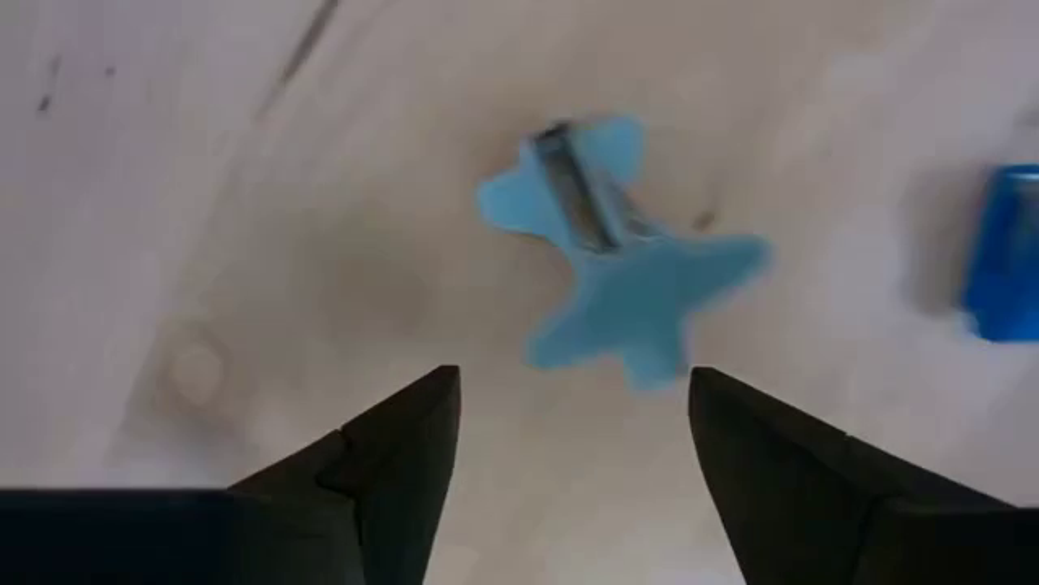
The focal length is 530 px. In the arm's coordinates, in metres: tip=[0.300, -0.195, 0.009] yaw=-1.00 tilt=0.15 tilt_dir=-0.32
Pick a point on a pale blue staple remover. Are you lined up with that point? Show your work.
Pale blue staple remover: at (620, 264)
Spot straight below the gripper: (557, 357)
Error right in the image ≈ 0.001 m
Error up in the image ≈ 0.031 m
Image right, in the arm's axes = (cos(yaw), sin(yaw)) = (cos(-1.00), sin(-1.00)) = (0.540, -0.841)
Image up, in the arm's axes = (-sin(yaw), cos(yaw)) = (0.841, 0.540)
Move = error right · image right + error up · image up = 0.001 · (0.540, -0.841) + 0.031 · (0.841, 0.540) = (0.027, 0.016) m
Target = tip + move = (0.300, -0.195) + (0.027, 0.016) = (0.327, -0.179) m
Distance to move = √(0.027² + 0.016²) = 0.031 m
Lined up (within 0.02 m)? 0.031 ≥ 0.02, so no
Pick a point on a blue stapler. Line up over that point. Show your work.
Blue stapler: at (1007, 251)
Spot straight below the gripper: (557, 357)
Error right in the image ≈ 0.108 m
Error up in the image ≈ 0.024 m
Image right, in the arm's axes = (cos(yaw), sin(yaw)) = (cos(-1.00), sin(-1.00)) = (0.540, -0.841)
Image up, in the arm's axes = (-sin(yaw), cos(yaw)) = (0.841, 0.540)
Move = error right · image right + error up · image up = 0.108 · (0.540, -0.841) + 0.024 · (0.841, 0.540) = (0.079, -0.078) m
Target = tip + move = (0.300, -0.195) + (0.079, -0.078) = (0.379, -0.273) m
Distance to move = √(0.079² + (-0.078)²) = 0.111 m
Lined up to begin with (within 0.02 m)? 0.111 ≥ 0.02, so no
